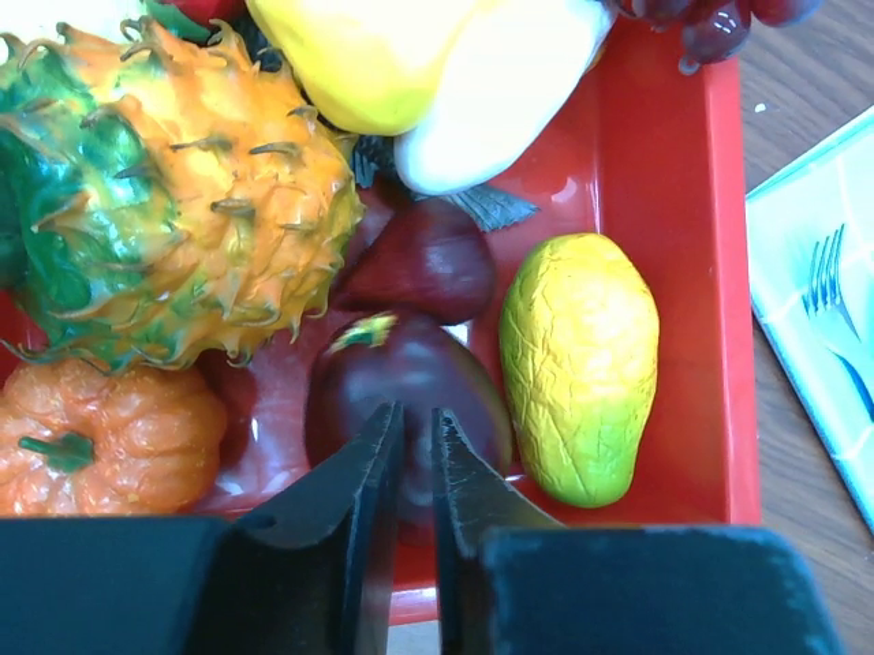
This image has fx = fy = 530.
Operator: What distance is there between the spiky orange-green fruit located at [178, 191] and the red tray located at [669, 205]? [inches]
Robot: About 6.8 inches
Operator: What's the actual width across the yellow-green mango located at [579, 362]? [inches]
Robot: About 2.3 inches
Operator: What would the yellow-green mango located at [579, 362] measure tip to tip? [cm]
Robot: About 10.7 centimeters
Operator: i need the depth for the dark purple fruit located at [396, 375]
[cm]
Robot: About 15.3 centimeters
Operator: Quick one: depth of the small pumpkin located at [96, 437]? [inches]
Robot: About 6.9 inches
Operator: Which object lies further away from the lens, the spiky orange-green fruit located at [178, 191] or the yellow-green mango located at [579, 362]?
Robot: The yellow-green mango
